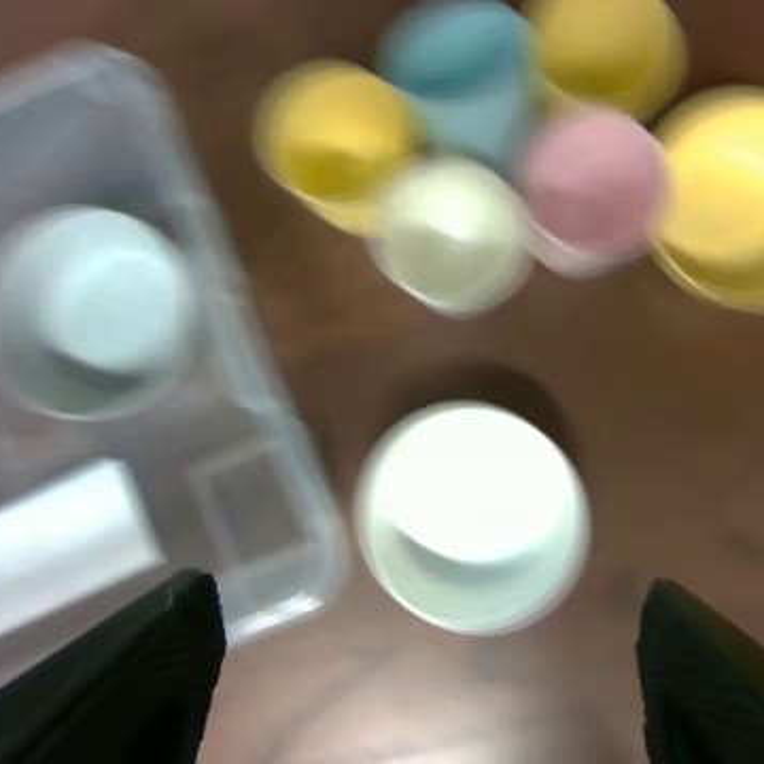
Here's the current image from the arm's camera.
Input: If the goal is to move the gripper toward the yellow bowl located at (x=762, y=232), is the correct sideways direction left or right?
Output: Right.
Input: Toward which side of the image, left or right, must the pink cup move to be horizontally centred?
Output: Left.
